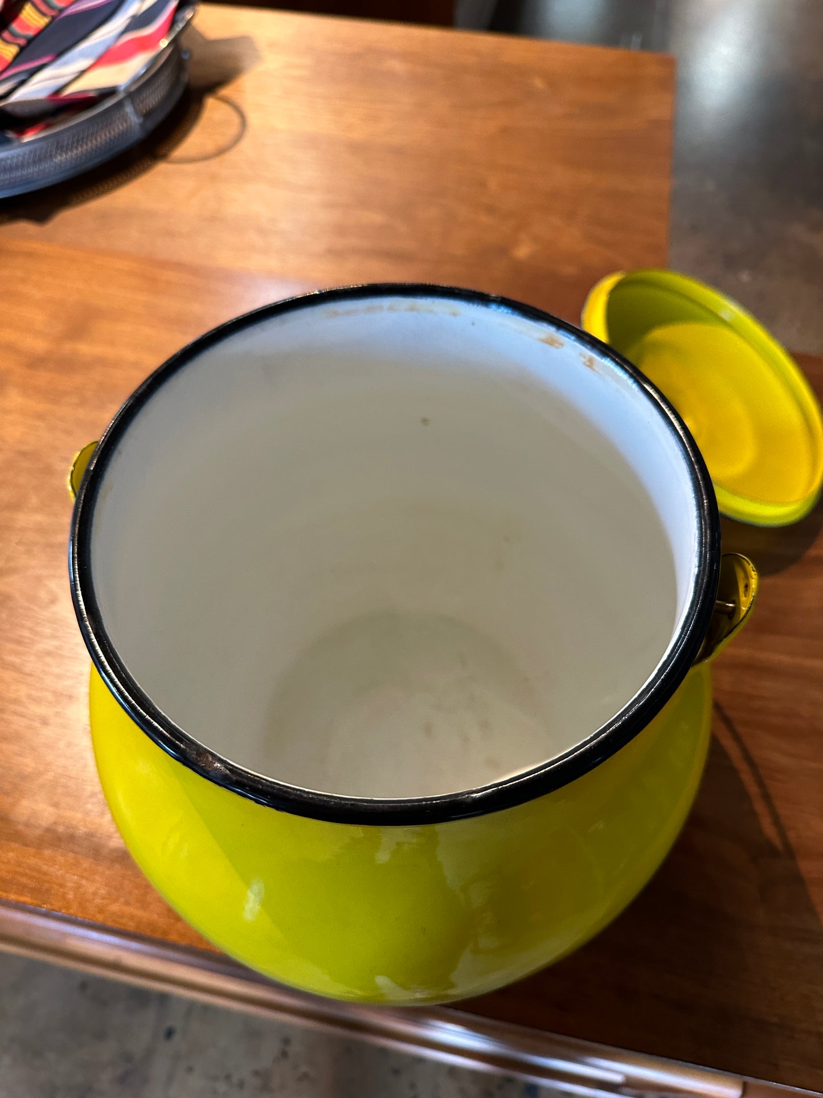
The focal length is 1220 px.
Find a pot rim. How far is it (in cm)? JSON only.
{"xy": [416, 805], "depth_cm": 30.8}
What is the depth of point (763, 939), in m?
0.434
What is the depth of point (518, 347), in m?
0.410
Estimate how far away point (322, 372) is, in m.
0.431
